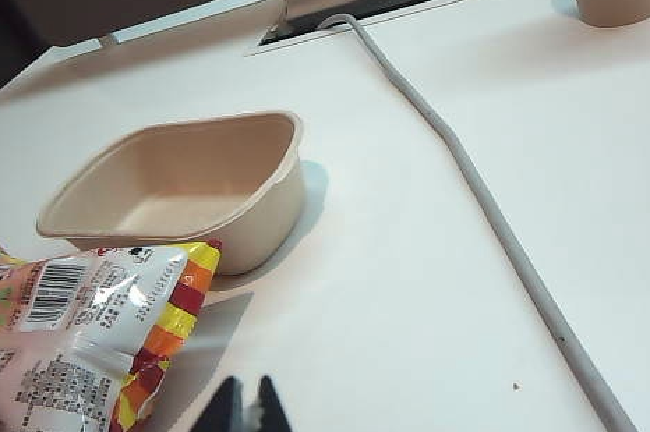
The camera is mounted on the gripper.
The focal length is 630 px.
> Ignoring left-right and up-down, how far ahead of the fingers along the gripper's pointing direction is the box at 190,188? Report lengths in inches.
Around 12.0 inches forward.
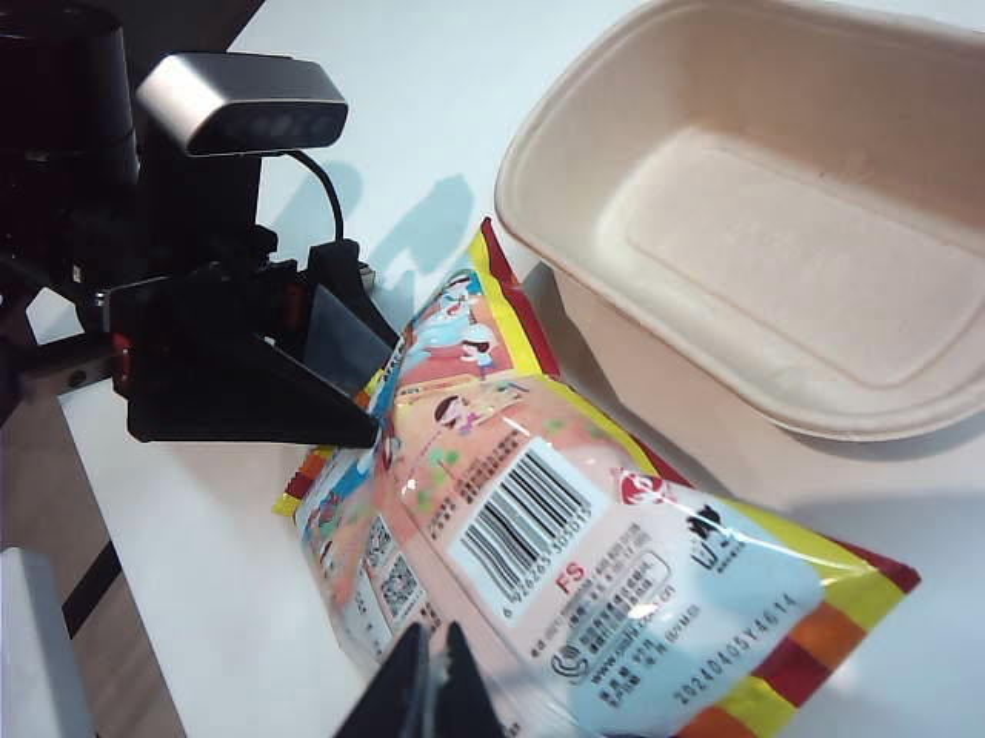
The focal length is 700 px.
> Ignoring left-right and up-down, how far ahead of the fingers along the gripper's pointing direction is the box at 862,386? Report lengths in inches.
Around 4.2 inches forward.
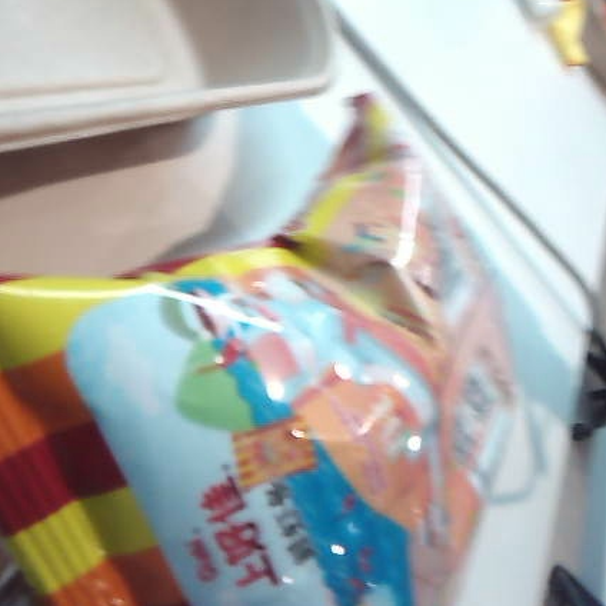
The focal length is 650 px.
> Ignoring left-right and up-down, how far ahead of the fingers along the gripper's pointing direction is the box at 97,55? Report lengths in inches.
Around 5.8 inches forward.
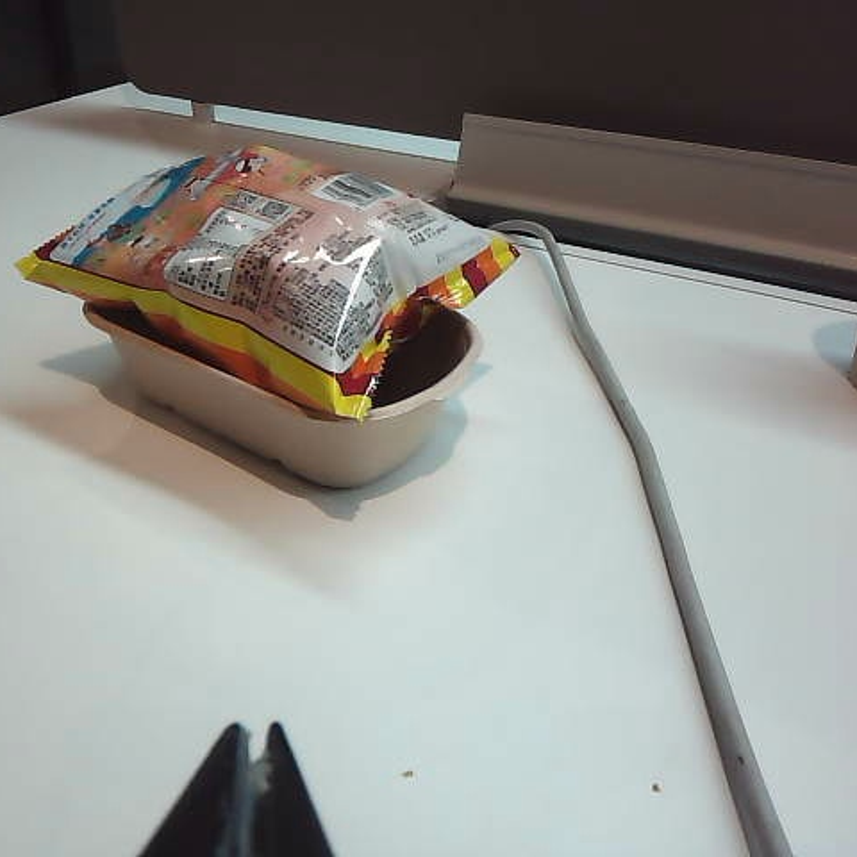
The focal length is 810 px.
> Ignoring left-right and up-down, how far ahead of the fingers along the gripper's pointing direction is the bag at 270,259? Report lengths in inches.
Around 9.4 inches forward.
